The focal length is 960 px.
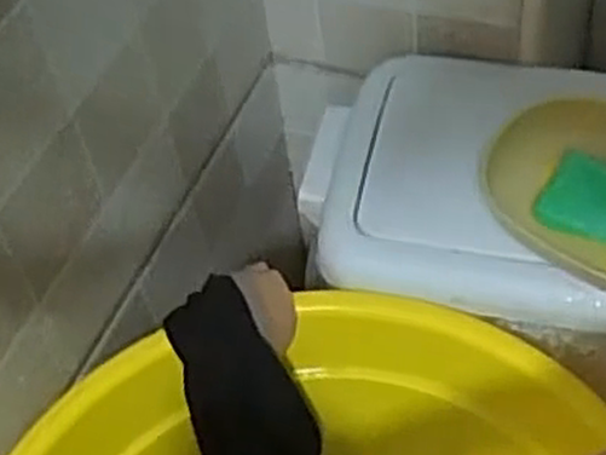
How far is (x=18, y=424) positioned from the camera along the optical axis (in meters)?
0.53

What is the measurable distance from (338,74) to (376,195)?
0.616 feet

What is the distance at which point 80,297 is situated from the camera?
0.56m

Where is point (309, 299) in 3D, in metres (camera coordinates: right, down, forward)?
(0.004, 0.042, 0.560)

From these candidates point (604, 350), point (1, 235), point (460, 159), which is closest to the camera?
point (1, 235)

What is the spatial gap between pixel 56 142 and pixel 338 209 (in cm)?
17.0

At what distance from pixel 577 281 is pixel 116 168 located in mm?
272

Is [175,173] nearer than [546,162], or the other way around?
[546,162]

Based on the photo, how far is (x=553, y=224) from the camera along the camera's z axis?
0.53 meters

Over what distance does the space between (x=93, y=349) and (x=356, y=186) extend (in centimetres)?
18.7

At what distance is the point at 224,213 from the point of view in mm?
708

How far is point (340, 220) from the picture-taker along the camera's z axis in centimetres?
57.2

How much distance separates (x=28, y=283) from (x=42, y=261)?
0.050 ft

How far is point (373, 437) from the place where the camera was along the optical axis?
608 mm

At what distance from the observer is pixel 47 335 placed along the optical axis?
0.54 m

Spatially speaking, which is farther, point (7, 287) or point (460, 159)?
point (460, 159)

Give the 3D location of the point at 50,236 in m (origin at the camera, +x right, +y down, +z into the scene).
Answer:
(-0.136, 0.005, 0.522)

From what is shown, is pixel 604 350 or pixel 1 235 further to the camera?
pixel 604 350

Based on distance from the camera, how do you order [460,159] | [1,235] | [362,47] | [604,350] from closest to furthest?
[1,235], [604,350], [460,159], [362,47]

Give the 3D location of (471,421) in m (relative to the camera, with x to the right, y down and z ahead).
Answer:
(0.102, 0.117, 0.575)

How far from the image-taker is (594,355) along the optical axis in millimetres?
535

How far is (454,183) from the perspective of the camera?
0.59 meters

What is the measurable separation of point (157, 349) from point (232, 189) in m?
0.21
